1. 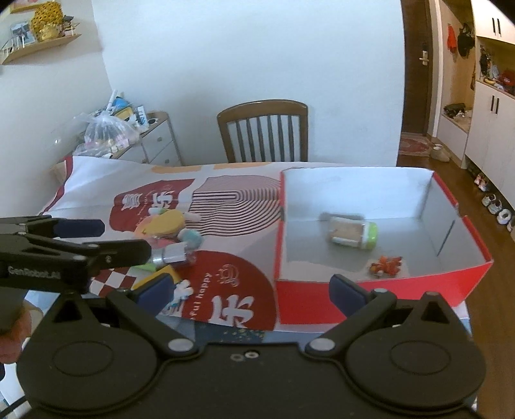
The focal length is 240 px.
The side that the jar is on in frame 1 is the right.
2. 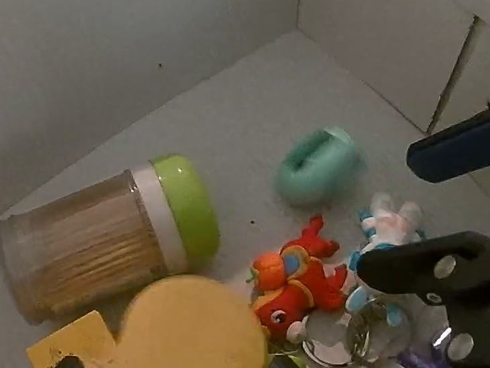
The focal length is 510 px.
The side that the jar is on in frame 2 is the left.
